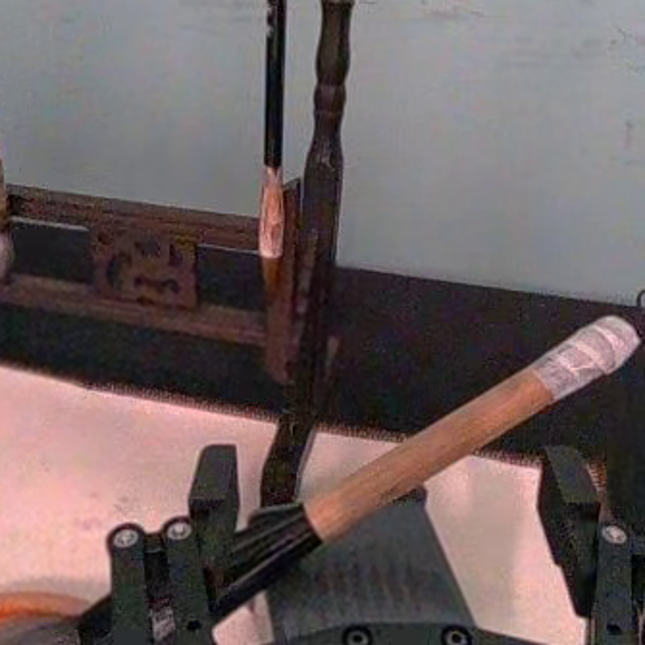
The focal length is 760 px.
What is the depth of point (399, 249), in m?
0.490
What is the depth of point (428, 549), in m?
0.242
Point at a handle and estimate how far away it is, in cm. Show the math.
Pixel: (597, 349)
Opposite edges: (311, 521), (633, 328)
Apparent size = sqrt((633 - 311)**2 + (521 - 328)**2) = 375 px
True size ~ 11.4 cm
Distance = focal length * true size / apparent size = 760 * 11.4 / 375 = 23.1 cm
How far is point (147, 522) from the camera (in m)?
0.303
